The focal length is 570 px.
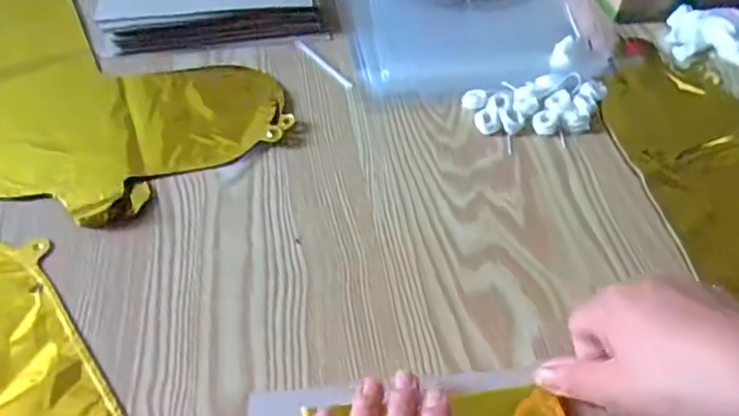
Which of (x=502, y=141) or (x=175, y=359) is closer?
(x=175, y=359)

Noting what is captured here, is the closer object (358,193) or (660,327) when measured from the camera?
(660,327)

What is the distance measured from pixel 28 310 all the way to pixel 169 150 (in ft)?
0.496

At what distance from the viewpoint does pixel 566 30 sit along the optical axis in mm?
535

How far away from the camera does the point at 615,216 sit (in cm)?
40.9

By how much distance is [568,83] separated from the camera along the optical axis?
0.474 m

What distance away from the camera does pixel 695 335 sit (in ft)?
0.830

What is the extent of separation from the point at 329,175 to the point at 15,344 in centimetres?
23.0

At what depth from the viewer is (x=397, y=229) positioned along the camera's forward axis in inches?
15.87

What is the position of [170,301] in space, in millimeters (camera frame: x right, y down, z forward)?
(-129, 60, 369)

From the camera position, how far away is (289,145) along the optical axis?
454 millimetres

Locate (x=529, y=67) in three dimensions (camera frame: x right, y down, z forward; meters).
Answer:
(0.140, -0.123, 0.500)

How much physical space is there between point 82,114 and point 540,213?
0.382 meters

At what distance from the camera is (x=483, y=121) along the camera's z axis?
46.0cm

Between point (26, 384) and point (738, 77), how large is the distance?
58.3 cm

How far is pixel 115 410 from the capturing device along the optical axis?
1.060 ft

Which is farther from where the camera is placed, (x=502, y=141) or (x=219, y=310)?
(x=502, y=141)

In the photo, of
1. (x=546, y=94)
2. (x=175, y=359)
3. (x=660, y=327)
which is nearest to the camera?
(x=660, y=327)

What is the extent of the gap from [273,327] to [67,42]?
0.377 m

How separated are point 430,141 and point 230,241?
174 mm

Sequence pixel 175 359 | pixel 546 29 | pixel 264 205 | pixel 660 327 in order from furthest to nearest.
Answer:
pixel 546 29 > pixel 264 205 > pixel 175 359 > pixel 660 327

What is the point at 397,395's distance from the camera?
1.006 ft

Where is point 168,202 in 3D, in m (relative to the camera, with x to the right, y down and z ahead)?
(-0.148, -0.004, 0.420)
